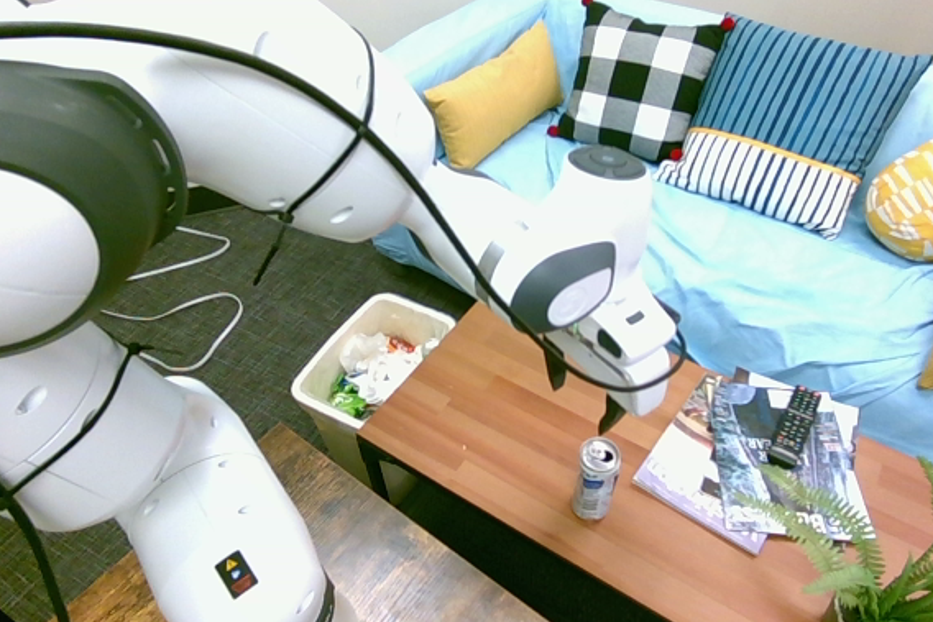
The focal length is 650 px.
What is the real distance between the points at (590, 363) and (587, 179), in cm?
23.4
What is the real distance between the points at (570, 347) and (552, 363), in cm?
7.8
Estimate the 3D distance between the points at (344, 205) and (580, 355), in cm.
42.3
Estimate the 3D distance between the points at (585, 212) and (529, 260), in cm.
6.3
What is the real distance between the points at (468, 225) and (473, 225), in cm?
0.5
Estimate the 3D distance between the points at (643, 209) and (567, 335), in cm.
19.9
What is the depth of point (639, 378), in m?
0.628
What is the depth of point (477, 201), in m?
0.577
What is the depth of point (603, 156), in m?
0.559
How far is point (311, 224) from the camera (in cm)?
36.0
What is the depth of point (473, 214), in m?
0.569
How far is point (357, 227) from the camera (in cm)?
36.6
